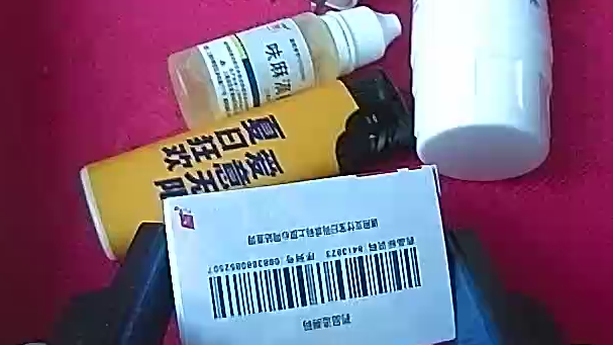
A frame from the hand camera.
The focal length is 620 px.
Would shoving the white pill bottle near [480, 50] rightward bring it closer to the middle of the picture? Return JSON.
=> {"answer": "no"}
If the photo were cut vertically halfway between the yellow tube near [212, 161] and the white pill bottle near [480, 50], would the white pill bottle near [480, 50] be on the left or right piece? Return JSON.
=> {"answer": "right"}
Advising a photographer using on-camera flash on two matching objects: which risks being overexposed, the dropper bottle near [273, 65] or the barcode near [313, 277]? Return JSON.
=> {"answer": "the barcode"}
If this image were projected onto a see-through screen, is the yellow tube near [212, 161] on the right or left for viewers behind the screen? Return JSON.
=> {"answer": "right"}
Suppose the dropper bottle near [273, 65] and the barcode near [313, 277] were shifted, keeping their distances from the camera, so it looked straight through both. Which would be in front, the dropper bottle near [273, 65] or the barcode near [313, 277]? Return JSON.
=> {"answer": "the barcode"}
